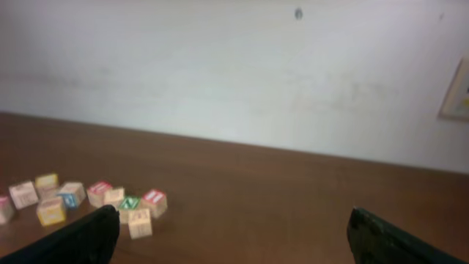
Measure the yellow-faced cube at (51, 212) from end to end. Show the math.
True span ≈ 4.2 cm
Endpoints: (48, 198), (54, 223)
Apparent span = √((54 - 48)² + (223 - 198)²) = 26 px
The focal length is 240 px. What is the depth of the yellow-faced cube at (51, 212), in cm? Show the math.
Distance from the camera = focal length · true span / apparent span = 240 · 4.2 / 26 = 38.8 cm
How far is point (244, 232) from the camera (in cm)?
38.1
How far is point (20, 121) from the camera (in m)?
0.767
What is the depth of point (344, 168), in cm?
57.7
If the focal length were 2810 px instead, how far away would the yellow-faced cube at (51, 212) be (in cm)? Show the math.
Distance from the camera = focal length · true span / apparent span = 2810 · 4.2 / 26 = 453.9 cm
